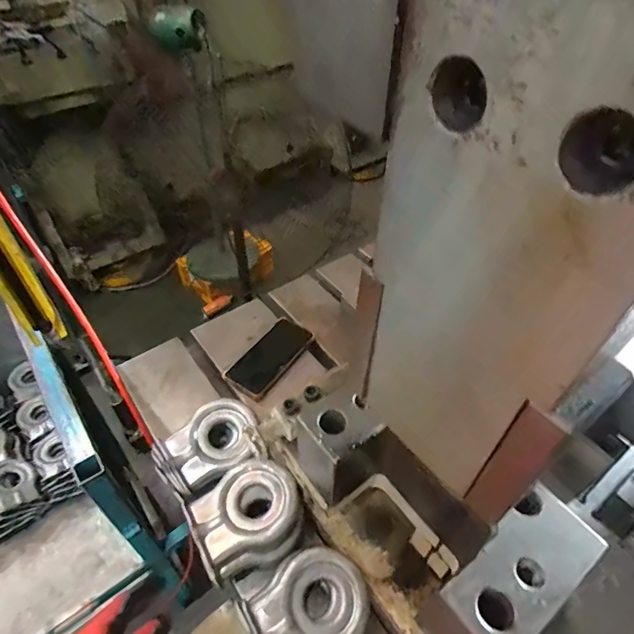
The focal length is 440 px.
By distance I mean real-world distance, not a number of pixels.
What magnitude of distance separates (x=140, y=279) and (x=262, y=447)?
1.803 metres

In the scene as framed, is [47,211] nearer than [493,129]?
No

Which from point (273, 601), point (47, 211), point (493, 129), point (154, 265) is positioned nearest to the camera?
point (493, 129)

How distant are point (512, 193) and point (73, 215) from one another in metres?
2.055

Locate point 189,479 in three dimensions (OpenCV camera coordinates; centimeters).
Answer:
(-15.7, 20.0, 53.7)

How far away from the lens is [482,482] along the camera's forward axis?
22.0 centimetres

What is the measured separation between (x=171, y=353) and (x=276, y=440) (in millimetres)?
321

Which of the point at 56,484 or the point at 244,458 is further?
the point at 56,484

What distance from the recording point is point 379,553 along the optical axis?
504 mm

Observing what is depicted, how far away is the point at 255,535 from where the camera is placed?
48.2cm

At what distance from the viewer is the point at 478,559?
0.332 metres

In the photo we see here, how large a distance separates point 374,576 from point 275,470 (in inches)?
6.25

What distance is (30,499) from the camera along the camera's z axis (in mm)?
880

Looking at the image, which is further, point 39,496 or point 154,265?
point 154,265

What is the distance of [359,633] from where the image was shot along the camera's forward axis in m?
0.445

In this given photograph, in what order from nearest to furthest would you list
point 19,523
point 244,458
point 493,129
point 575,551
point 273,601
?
point 493,129, point 575,551, point 273,601, point 244,458, point 19,523

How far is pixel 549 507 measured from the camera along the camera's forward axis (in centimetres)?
35.1

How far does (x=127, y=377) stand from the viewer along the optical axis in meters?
0.727

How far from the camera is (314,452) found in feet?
1.616

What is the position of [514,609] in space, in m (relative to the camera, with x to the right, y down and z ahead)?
(0.141, 0.209, 0.312)

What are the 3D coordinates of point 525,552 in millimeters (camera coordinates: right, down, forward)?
(160, 182, 337)

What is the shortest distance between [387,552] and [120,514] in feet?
2.169

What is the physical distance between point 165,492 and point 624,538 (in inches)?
33.60
